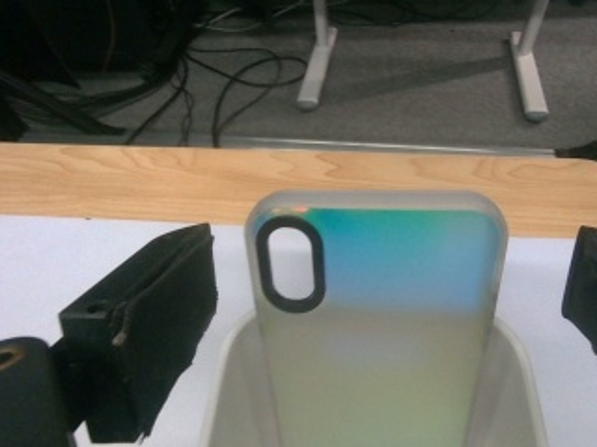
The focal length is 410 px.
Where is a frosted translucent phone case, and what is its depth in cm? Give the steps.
Position in the image: (374, 345)
Edges: (260, 319), (491, 319)
Span in the image = 491 - 260 = 231 px
True span: about 7.2 cm
Depth = focal length * true span / span in the image = 410 * 7.2 / 231 = 12.8 cm
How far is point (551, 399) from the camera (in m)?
0.210
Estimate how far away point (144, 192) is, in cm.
32.7
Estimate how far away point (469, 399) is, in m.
0.139
